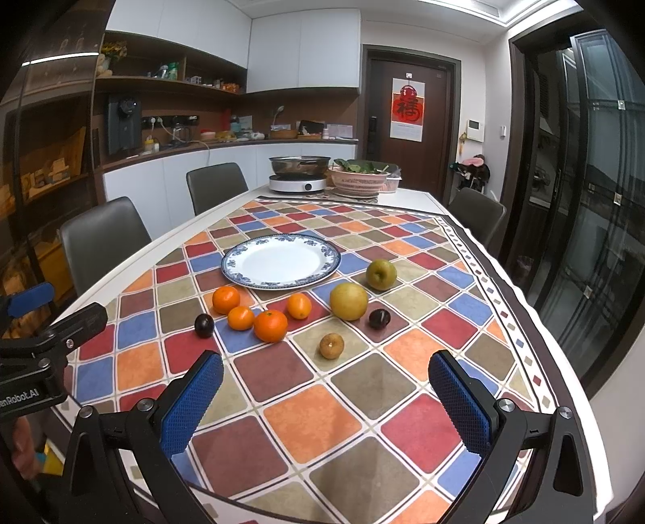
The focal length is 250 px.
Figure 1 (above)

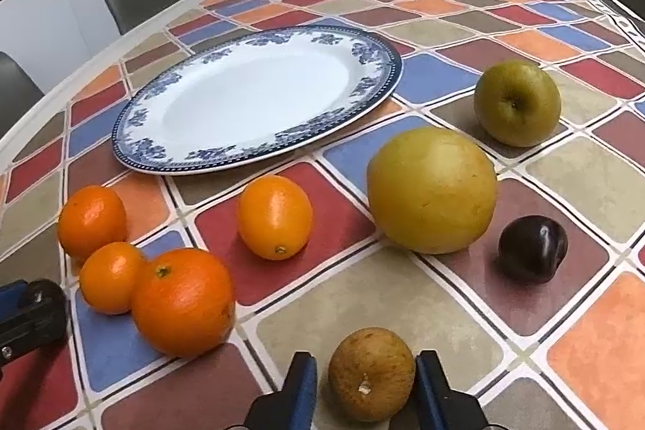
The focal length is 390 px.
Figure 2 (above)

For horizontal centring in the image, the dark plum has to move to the left.
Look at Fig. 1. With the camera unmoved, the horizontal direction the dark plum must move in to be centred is right.
